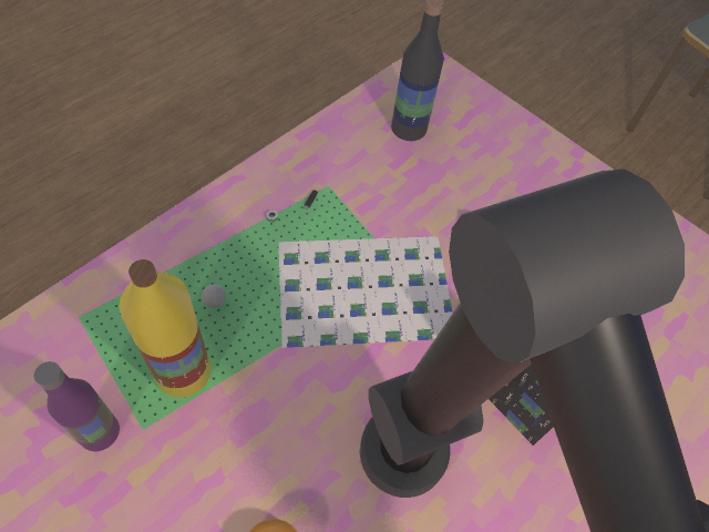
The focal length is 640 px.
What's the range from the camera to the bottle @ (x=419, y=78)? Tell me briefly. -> The camera is separated from the bottle @ (x=419, y=78) by 117.2 cm.
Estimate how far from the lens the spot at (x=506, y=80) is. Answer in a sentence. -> Looking through the camera, the spot at (x=506, y=80) is about 256.0 cm away.
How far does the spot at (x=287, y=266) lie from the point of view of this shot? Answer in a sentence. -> By my estimate, the spot at (x=287, y=266) is 113.2 cm from the camera.
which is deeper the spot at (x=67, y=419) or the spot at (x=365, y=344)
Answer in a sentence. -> Of the spot at (x=67, y=419) and the spot at (x=365, y=344), the one farther from the camera is the spot at (x=365, y=344).
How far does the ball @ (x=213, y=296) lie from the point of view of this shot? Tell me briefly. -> The ball @ (x=213, y=296) is at a depth of 104.9 cm.
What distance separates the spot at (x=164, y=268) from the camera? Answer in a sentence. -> The camera sees the spot at (x=164, y=268) at a depth of 111.3 cm.
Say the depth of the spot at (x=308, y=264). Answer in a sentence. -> From the viewpoint of this photo, the spot at (x=308, y=264) is 113.8 cm away.
